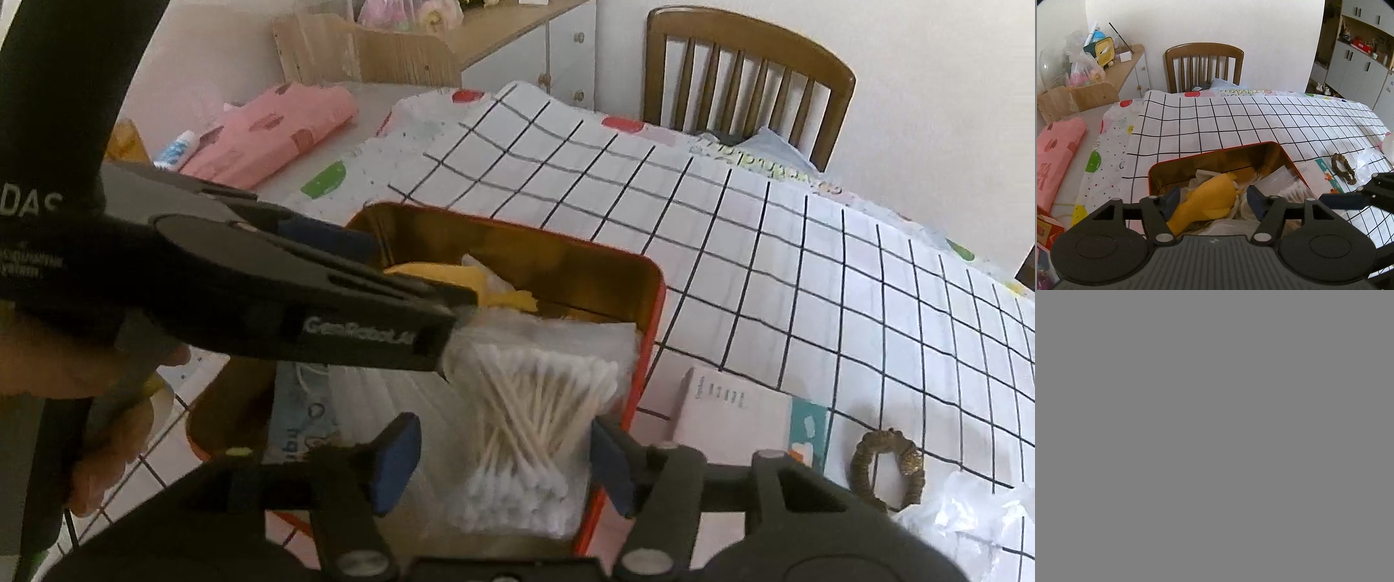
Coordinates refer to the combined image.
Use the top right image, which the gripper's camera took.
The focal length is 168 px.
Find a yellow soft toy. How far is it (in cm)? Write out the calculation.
Position in the image: (1206, 204)
Endpoints: (1194, 189), (1212, 219)
Apparent size = √((1212 − 1194)² + (219 − 189)²) = 35 px
Actual size ≈ 3.7 cm
Depth = focal length × actual size / apparent size = 168 × 3.7 / 35 = 17.8 cm
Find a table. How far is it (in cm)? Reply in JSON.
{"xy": [1238, 115], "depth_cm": 36.9}
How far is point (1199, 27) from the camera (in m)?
0.798
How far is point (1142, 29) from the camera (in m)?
0.721
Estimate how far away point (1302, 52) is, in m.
1.005
